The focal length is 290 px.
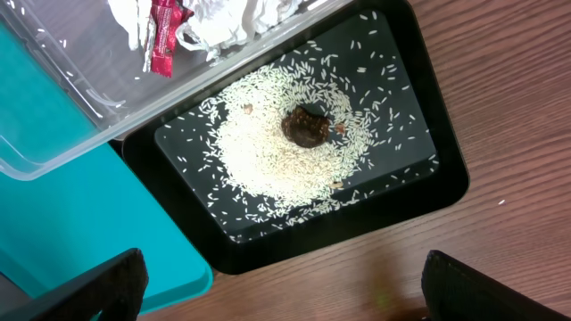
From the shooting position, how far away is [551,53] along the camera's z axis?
0.747 feet

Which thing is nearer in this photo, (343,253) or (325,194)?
(325,194)

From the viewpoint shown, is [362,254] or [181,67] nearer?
[181,67]

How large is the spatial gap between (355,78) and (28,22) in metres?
0.294

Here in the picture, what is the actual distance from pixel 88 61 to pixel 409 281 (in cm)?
42.1

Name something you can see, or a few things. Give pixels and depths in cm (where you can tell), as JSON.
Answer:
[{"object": "black tray", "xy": [419, 193], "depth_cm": 28.1}, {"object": "clear tub", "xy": [53, 125]}, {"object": "red-and-white wrapper", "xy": [164, 36], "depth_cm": 21.9}]

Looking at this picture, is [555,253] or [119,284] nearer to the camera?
[119,284]

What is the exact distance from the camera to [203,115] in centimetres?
28.4

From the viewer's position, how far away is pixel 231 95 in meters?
0.271

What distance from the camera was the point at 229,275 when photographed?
38.6 centimetres

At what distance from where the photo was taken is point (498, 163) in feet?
0.895

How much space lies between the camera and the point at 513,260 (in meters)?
0.320

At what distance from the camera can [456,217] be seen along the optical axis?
11.96 inches

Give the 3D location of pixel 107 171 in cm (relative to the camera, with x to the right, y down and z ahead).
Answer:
(-20.1, 1.4, 32.9)

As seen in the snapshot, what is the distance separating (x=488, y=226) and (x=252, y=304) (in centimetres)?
30.9

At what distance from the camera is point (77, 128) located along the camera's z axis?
0.307 metres

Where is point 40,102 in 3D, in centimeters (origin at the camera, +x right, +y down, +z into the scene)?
(-25.2, -5.9, 29.8)

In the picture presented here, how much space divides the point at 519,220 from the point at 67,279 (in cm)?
59.4
